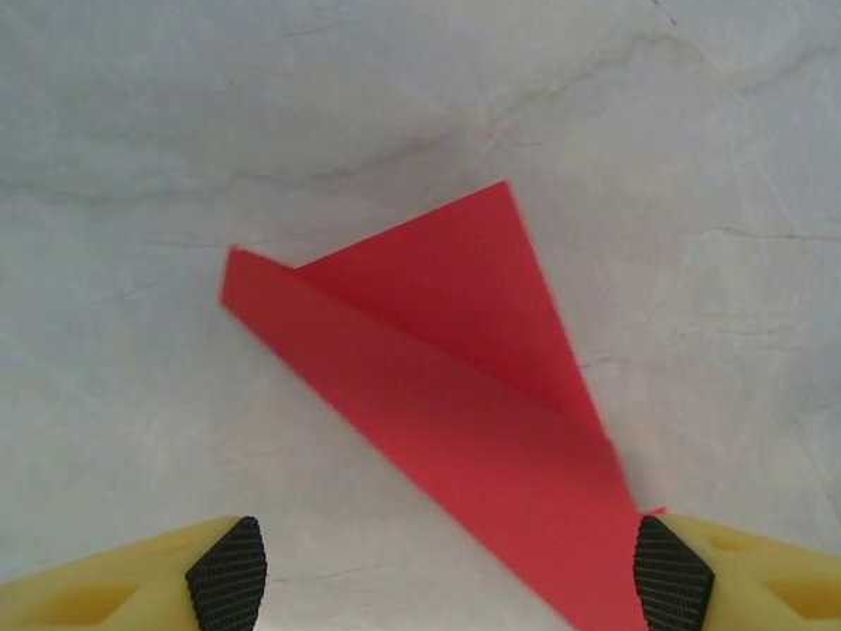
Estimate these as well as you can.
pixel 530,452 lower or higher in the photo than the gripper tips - higher
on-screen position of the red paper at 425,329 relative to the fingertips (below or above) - above
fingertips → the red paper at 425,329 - 7 cm
